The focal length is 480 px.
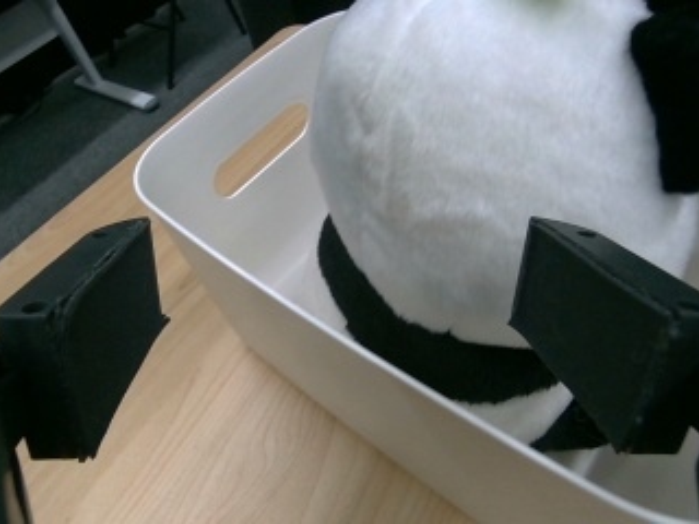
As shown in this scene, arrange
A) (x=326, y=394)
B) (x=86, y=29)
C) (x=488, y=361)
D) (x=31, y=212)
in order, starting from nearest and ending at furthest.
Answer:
(x=488, y=361), (x=326, y=394), (x=31, y=212), (x=86, y=29)

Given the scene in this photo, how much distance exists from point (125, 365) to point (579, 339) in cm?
8.0

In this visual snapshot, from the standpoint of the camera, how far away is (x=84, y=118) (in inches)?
67.60

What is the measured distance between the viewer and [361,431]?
252 mm

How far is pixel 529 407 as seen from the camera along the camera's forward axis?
186mm

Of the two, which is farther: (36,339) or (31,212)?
(31,212)

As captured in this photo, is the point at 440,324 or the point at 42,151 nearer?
the point at 440,324

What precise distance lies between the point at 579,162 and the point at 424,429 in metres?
0.10

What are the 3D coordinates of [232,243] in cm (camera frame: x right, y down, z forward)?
(-7.4, -1.2, 29.3)

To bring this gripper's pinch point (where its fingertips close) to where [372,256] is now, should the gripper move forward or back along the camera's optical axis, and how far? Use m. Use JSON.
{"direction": "forward", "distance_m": 0.060}

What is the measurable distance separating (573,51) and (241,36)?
2.03 metres

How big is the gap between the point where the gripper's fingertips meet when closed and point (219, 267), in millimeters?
89

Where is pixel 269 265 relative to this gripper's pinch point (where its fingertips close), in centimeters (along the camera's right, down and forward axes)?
(-5.1, 0.7, 21.9)

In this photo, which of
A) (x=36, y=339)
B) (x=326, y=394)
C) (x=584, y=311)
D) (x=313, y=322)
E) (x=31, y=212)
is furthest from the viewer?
(x=31, y=212)

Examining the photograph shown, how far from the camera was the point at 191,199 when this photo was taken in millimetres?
257

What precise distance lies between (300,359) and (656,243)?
5.57 inches

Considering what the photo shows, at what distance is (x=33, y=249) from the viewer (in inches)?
16.13

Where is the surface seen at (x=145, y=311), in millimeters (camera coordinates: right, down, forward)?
(-40, 10, 89)

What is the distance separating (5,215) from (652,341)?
1.80 meters

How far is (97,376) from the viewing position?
0.07 metres

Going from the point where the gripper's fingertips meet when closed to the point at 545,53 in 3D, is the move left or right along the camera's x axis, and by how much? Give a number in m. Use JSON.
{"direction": "right", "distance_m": 0.057}

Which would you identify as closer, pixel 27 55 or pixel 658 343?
pixel 658 343

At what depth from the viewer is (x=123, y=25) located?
1.98 m

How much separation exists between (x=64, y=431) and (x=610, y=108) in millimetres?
142

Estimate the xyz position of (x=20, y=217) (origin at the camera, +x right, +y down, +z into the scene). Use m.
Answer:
(-1.050, -0.143, 1.425)

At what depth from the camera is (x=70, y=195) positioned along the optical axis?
57.22 inches

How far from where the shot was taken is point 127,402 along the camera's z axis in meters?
0.31
